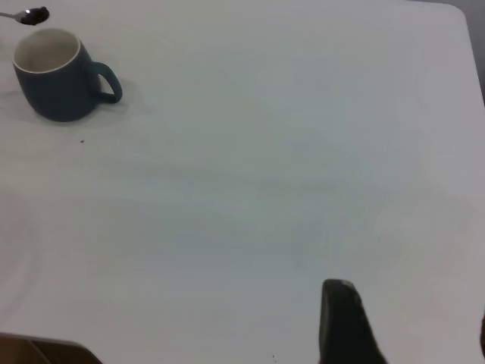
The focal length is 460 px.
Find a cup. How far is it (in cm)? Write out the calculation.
Location: (57, 75)
Edge pixels: (23, 91), (92, 60)
Apparent span = √((92 − 23)² + (91 − 60)²) = 76 px
True span ≈ 9.0 cm
Distance = focal length × true span ÷ apparent span = 460 × 9.0 ÷ 76 = 54.5 cm
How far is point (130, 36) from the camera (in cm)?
69.7
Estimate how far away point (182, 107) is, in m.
0.619
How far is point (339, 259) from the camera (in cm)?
49.8
